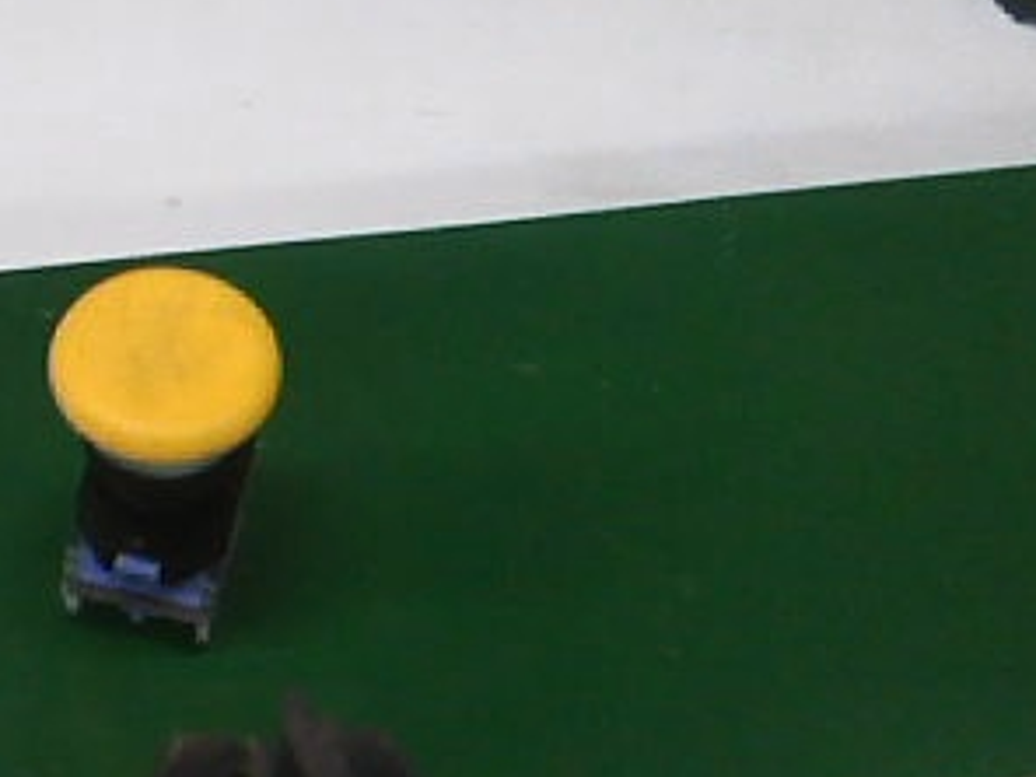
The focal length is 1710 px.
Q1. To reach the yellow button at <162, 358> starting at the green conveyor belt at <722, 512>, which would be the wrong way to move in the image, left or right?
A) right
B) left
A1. A) right

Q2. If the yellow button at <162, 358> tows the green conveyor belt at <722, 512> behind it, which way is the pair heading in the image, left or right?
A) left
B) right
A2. A) left

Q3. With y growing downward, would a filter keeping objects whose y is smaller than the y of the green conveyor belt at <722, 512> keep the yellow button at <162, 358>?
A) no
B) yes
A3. B) yes

